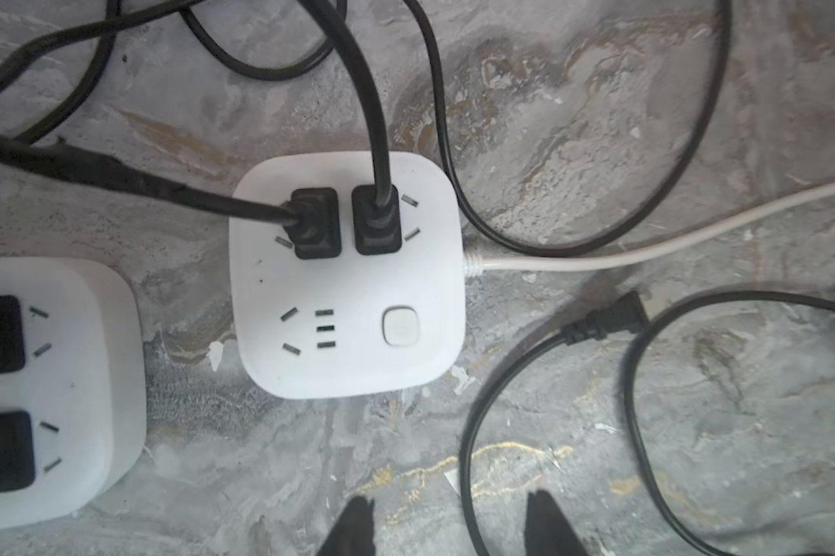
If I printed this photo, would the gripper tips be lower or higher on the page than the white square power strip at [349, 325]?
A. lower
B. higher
A. lower
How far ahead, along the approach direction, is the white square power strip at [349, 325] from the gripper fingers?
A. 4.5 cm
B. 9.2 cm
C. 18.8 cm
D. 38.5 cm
B. 9.2 cm
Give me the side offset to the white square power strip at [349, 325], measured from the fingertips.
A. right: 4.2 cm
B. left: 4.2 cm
B. left: 4.2 cm
